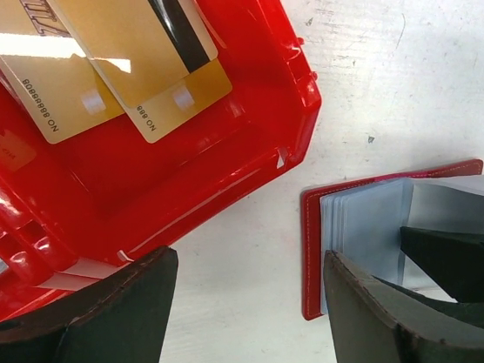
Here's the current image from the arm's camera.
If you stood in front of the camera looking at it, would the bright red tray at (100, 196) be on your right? Yes.
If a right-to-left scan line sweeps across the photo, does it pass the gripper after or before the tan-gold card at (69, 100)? Before.
